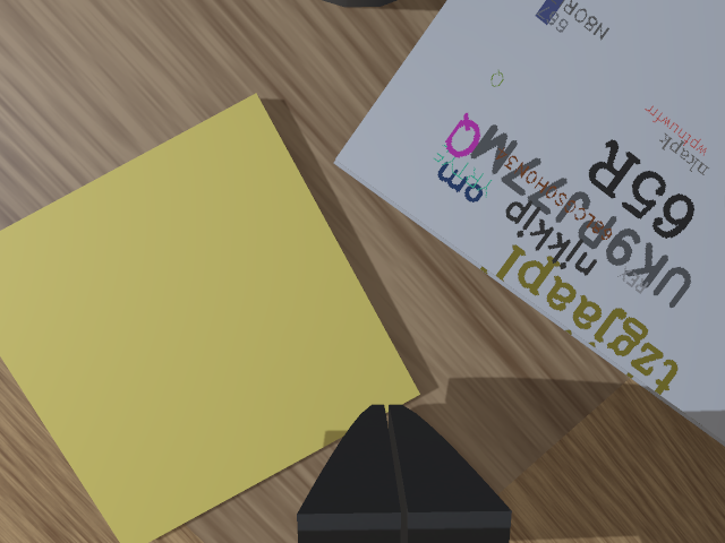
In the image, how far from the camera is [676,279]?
0.16 metres

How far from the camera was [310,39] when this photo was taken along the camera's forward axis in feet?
0.53

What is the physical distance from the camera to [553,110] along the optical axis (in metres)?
0.15

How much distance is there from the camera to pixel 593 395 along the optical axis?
17.8 centimetres

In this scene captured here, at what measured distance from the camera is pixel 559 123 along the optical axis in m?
0.15

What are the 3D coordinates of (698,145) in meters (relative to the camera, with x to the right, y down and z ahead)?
(0.082, -0.031, 0.156)

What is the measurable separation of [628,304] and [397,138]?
0.233ft

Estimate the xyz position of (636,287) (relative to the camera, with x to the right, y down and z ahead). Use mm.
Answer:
(68, 4, 159)

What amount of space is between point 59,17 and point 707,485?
216mm

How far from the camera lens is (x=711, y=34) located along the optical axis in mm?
153

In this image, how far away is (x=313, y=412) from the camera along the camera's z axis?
6.49 inches

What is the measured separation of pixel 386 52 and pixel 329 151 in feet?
0.10

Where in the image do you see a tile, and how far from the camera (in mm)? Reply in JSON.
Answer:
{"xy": [184, 324], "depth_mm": 160}

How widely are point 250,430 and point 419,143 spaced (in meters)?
0.08

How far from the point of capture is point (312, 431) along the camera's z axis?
0.543 feet
